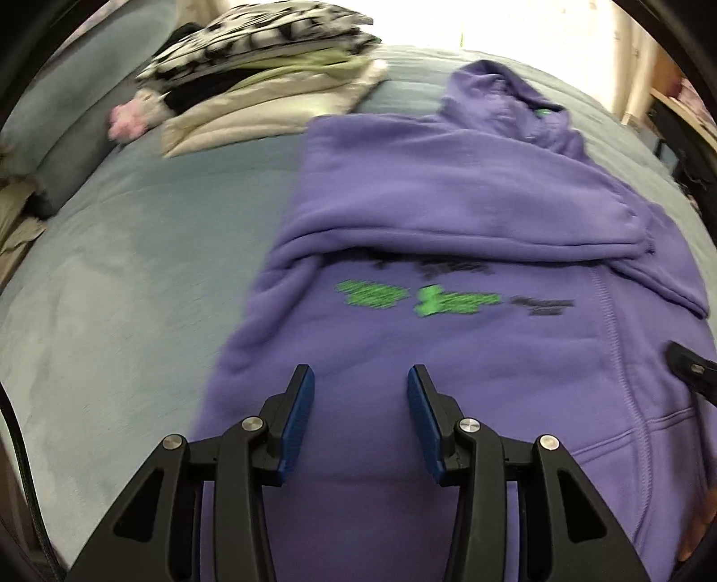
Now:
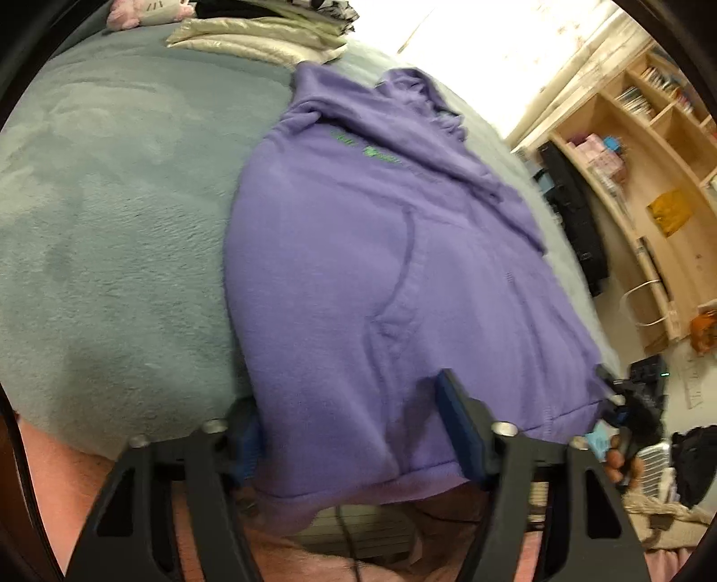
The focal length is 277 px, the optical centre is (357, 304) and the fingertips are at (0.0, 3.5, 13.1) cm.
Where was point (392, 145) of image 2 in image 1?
[476, 252]
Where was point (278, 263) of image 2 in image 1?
out of view
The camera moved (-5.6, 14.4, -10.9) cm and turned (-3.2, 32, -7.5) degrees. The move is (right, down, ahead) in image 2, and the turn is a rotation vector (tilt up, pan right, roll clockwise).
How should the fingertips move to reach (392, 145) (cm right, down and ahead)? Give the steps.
Match in image 1: (476, 252)
Lens distortion: too large to triangulate
Estimated depth ≈ 27.2 cm
Right of the camera ≈ 3.9 cm
Down from the camera ≈ -17.8 cm
Offset = (right, down, depth) - fingertips = (3.9, -17.8, 27.2) - (0.0, 3.5, 13.1) = (3.9, -21.3, 14.1) cm
Is that point where the fingertips would close? no
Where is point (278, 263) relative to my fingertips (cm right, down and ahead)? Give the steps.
Match in image 1: out of view, so can't triangulate
Estimated depth ≈ 11.6 cm
Right of the camera = (x - centre x) · depth / focal length = (278 - 357) · 11.6 / 277 = -3.3 cm
Down from the camera = (y - centre y) · depth / focal length = (263 - 304) · 11.6 / 277 = -1.7 cm
Offset = (right, down, depth) - fingertips = (-3.3, -1.7, 11.6) - (0.0, 3.5, 13.1) = (-3.3, -5.2, -1.5) cm
Is that point where the fingertips would close? no
